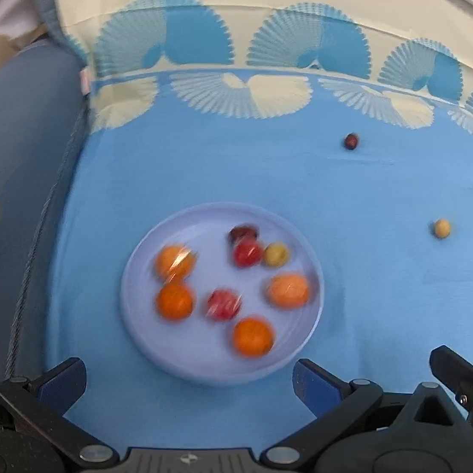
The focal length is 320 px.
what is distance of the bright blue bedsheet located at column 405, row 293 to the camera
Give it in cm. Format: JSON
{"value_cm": 29.9}
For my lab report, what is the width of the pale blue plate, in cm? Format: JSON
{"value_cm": 19.7}
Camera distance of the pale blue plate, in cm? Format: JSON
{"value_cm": 29.2}
